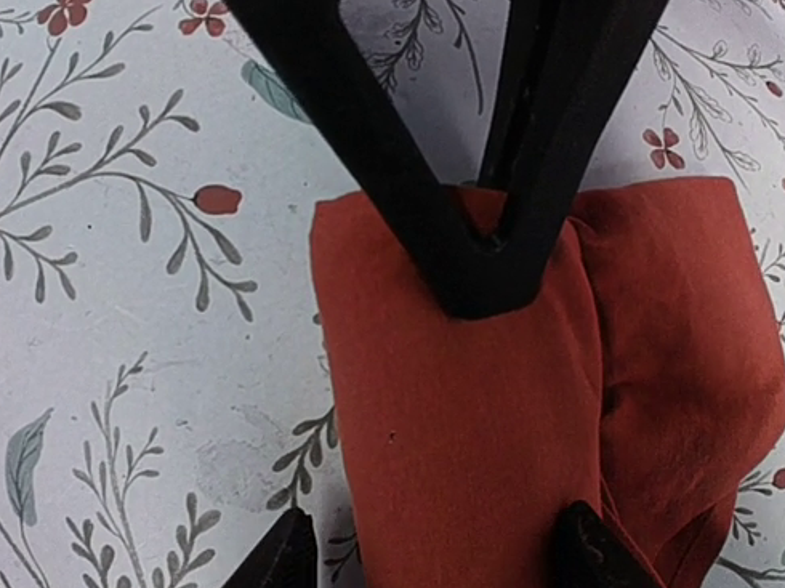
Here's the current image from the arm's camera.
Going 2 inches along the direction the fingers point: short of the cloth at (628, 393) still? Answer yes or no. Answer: No.
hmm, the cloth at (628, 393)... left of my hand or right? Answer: Right.
